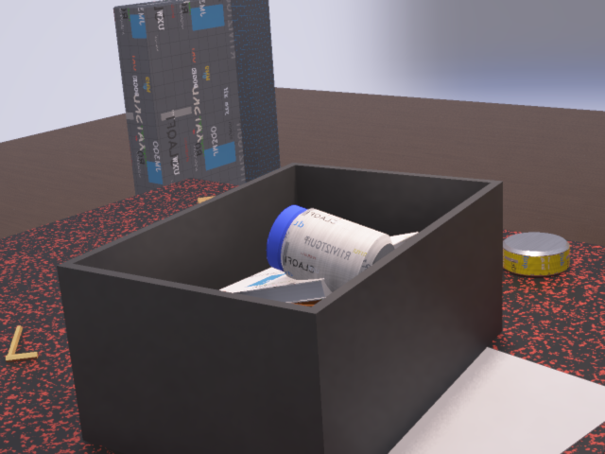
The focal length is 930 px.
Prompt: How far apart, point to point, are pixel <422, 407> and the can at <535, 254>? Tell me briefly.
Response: Straight line: 377 mm.

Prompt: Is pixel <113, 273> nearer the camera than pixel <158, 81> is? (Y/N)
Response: Y

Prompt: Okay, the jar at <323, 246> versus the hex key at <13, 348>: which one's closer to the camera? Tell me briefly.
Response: Closer: the jar

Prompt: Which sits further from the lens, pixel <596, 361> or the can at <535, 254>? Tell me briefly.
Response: The can at <535, 254> is the farther one.

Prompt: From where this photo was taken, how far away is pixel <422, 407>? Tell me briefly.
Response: Estimated at 847 mm.

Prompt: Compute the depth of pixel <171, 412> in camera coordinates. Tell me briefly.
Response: 773 mm from the camera.

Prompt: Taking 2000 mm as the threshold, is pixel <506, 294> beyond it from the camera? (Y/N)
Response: N

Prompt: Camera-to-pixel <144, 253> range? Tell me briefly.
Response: I'd estimate 877 mm.

